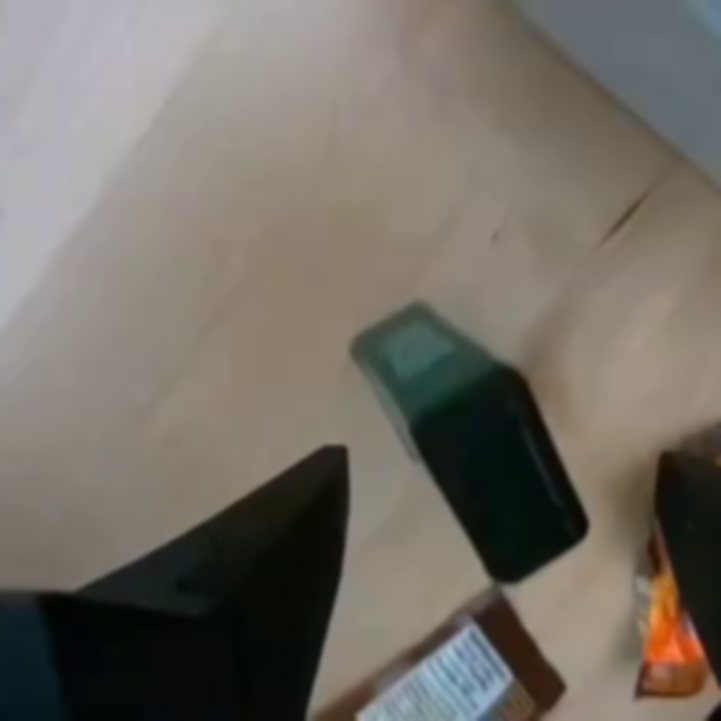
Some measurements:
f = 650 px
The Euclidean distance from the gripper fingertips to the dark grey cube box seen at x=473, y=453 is five centimetres.
